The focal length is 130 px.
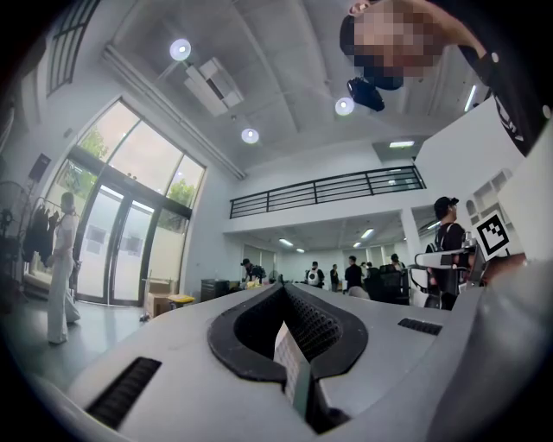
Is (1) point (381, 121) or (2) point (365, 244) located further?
(2) point (365, 244)

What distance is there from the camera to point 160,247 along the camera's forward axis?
2.48 m

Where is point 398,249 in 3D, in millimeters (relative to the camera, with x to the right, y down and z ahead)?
(7026, 1758, 6065)

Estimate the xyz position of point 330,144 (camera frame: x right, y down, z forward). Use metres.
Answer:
(1.640, -2.467, 3.747)

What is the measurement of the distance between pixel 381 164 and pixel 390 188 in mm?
765

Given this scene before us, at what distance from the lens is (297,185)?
12.385 ft

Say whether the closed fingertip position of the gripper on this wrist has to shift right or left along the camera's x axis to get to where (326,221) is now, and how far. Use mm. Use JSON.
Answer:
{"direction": "right", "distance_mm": 1129}

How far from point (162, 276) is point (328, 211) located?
4.37 metres

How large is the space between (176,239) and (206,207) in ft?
4.23

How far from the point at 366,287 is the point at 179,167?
16.778 feet

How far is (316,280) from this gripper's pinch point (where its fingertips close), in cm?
410.5

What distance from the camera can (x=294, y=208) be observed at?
346.8 cm

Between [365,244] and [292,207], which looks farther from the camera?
[365,244]

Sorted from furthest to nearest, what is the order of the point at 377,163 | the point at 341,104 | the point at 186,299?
the point at 377,163 > the point at 341,104 > the point at 186,299

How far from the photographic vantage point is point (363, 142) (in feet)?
11.28

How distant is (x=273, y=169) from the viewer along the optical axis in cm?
449.3

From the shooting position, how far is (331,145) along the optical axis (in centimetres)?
372.2

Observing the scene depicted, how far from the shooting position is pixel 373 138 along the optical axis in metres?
3.25

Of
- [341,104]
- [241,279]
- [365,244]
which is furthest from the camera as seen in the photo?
[365,244]

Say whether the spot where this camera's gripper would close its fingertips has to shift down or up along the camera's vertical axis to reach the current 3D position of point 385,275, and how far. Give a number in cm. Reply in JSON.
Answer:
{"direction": "down", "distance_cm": 85.2}

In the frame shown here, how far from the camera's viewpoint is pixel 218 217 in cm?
406.8

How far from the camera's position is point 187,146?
10.196 ft

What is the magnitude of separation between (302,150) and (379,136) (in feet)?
8.64

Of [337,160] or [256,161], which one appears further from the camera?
[256,161]

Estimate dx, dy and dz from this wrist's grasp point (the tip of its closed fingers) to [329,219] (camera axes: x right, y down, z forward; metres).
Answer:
(1.179, -0.068, 2.900)

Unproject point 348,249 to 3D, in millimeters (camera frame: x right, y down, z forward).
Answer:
(3750, 1575, 6582)

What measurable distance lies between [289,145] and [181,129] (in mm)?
3525
